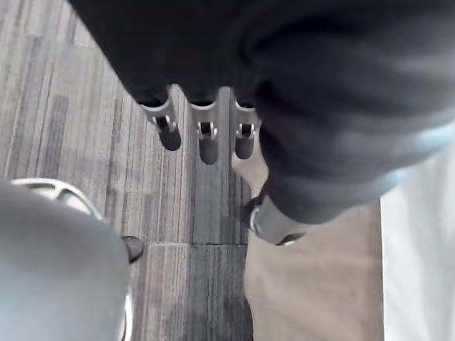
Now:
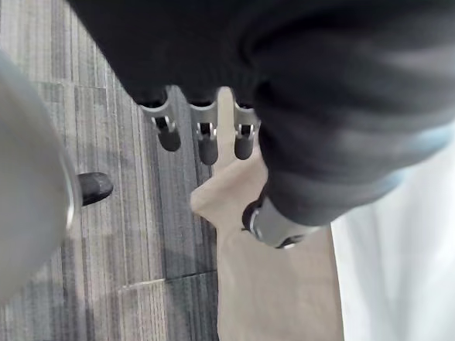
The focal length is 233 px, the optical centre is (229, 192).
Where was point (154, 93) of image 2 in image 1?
on the gripper
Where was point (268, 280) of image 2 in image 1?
hidden
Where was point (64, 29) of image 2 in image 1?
hidden
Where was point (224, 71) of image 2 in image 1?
on the gripper
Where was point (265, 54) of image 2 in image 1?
on the gripper
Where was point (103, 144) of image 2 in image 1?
hidden
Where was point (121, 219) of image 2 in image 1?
[160, 182]
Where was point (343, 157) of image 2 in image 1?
on the gripper
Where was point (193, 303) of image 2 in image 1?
[213, 271]
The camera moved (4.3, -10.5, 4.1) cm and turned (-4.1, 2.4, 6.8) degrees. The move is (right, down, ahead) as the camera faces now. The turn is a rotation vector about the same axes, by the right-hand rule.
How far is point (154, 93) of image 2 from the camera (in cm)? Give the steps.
Same point in image 1: it moves with the camera, so can't triangulate
Depth by eye ≈ 10.7 cm
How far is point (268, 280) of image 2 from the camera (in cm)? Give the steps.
Same point in image 1: hidden, so can't triangulate
Depth by eye ≈ 28.1 cm
